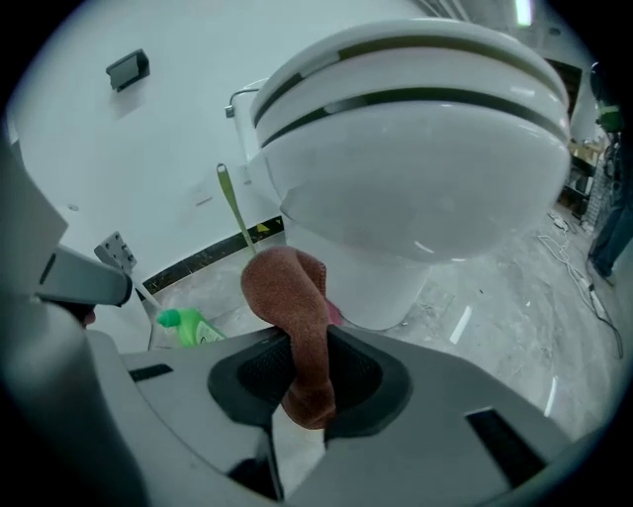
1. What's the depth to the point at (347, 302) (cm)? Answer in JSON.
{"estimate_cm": 33.4}
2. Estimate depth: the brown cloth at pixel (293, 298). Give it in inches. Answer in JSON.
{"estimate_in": 3.6}
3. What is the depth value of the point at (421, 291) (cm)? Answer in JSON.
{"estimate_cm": 38.7}
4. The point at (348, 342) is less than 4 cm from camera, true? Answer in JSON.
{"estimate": false}
